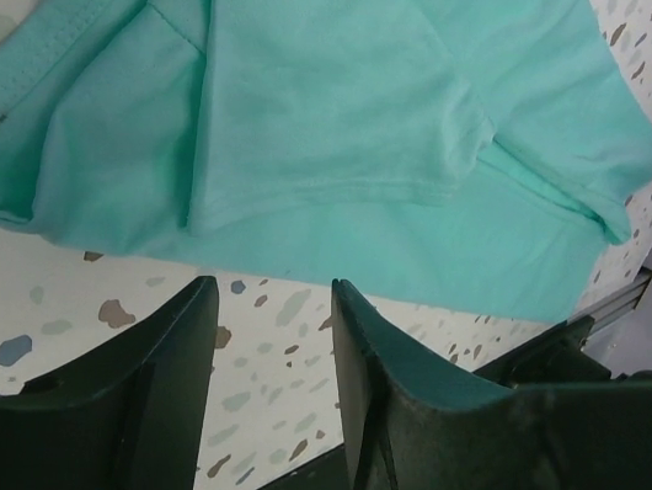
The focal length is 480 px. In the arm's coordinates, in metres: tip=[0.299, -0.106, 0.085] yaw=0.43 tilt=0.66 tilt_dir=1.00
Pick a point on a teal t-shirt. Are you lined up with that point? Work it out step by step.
Teal t-shirt: at (329, 91)
Where the gripper would land if lowered vertically: (189, 199)
Gap right in the image ≈ 0.072 m
Gap up in the image ≈ 0.034 m
Image right, in the arm's axes = (cos(yaw), sin(yaw)) = (cos(0.43), sin(0.43)) = (0.909, 0.417)
Image up, in the arm's axes = (-sin(yaw), cos(yaw)) = (-0.417, 0.909)
Move = gap right × image right + gap up × image up = 0.072 × (0.909, 0.417) + 0.034 × (-0.417, 0.909) = (0.051, 0.061) m
Target = tip + move = (0.299, -0.106) + (0.051, 0.061) = (0.350, -0.045) m
Distance to move = √(0.051² + 0.061²) = 0.080 m
Lined up (within 0.02 m)? 0.080 ≥ 0.02, so no
